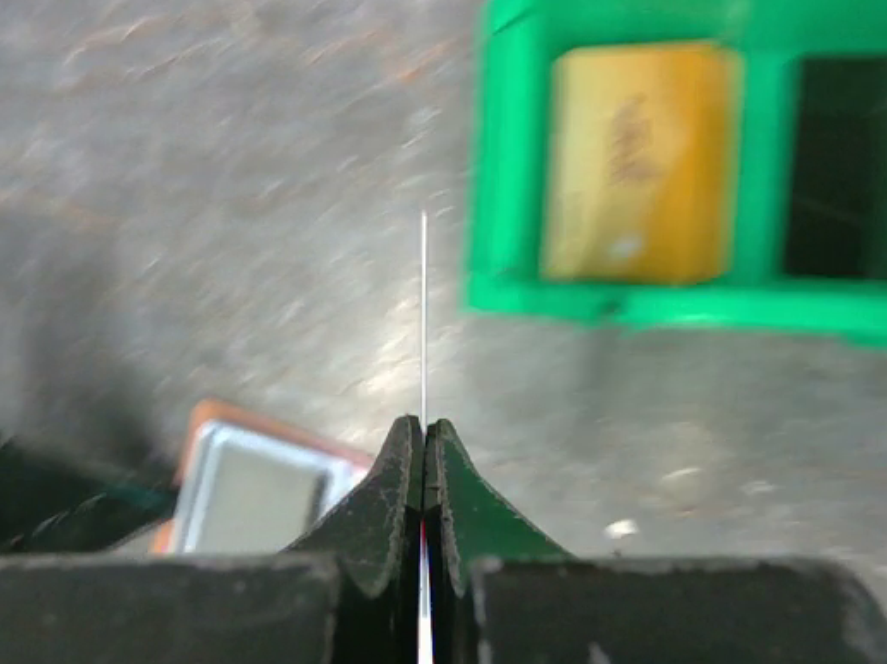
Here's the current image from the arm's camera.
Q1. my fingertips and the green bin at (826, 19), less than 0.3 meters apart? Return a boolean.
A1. True

